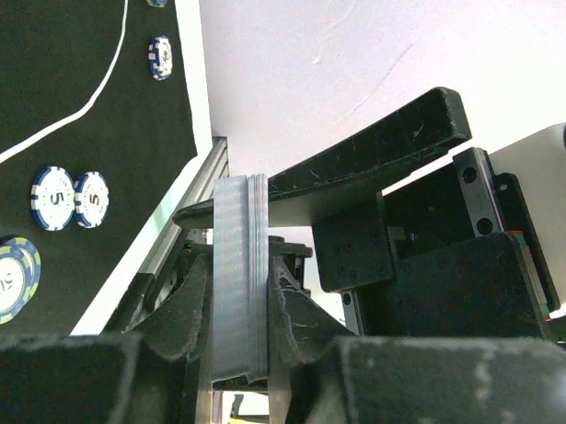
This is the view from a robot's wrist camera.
Input: Camera-to-spot at pixel <93, 162> range? Use inches. Digits only.
Output: 11.1
Input: Along the viewing direction, how far away is the spot at pixel <541, 192>? Use inches. Digits only.
Output: 5.7
Input: Based on this photo, what's the distance between the spot at pixel <7, 334> and the spot at pixel <541, 192>? Use inches. Digits only.
Output: 10.1
Input: Compute the depth of the spot at pixel <156, 175> in camera coordinates. Use inches. Digits only.
Output: 16.0
